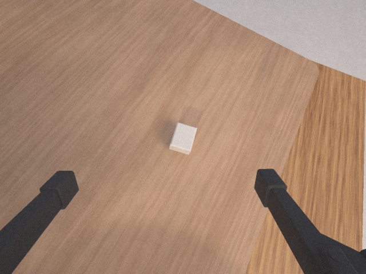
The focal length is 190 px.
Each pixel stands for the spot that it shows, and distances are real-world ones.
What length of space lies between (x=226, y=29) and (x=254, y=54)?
50mm

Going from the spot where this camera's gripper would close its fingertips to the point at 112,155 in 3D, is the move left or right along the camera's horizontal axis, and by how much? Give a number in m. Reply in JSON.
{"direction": "left", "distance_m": 0.056}

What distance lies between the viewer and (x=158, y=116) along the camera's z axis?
0.197m

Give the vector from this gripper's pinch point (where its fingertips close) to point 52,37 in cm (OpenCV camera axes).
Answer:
(-13.7, -13.8, 10.4)

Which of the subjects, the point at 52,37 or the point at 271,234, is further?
the point at 52,37

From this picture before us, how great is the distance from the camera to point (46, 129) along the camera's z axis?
18.0 cm

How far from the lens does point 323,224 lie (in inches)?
7.04

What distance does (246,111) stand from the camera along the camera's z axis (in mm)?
210

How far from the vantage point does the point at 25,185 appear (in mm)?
162

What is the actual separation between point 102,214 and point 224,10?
1587mm

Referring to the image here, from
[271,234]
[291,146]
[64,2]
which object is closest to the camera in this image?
[271,234]

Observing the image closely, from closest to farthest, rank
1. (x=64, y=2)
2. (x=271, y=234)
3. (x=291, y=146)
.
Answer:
(x=271, y=234) < (x=291, y=146) < (x=64, y=2)

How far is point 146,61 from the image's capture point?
21.9 centimetres

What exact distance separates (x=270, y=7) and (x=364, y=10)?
813 mm

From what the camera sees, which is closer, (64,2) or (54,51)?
(54,51)

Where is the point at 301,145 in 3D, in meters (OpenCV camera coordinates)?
(0.127, 0.009, 0.205)

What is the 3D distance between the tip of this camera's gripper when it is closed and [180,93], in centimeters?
12.2

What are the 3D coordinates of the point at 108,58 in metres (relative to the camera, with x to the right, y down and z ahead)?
(-0.084, -0.089, 0.215)

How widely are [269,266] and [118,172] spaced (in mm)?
154

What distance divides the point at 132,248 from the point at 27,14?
281 mm

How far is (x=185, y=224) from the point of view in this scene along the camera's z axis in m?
0.165

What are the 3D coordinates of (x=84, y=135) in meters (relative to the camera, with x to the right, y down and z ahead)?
(-0.094, -0.001, 0.182)

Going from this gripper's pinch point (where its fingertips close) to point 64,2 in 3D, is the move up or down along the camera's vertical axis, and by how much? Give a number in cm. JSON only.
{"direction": "up", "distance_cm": 19.2}

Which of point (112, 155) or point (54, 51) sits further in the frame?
point (54, 51)

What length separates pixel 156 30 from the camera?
0.775ft

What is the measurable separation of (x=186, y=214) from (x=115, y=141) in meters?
0.094

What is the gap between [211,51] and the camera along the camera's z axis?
23.4 cm
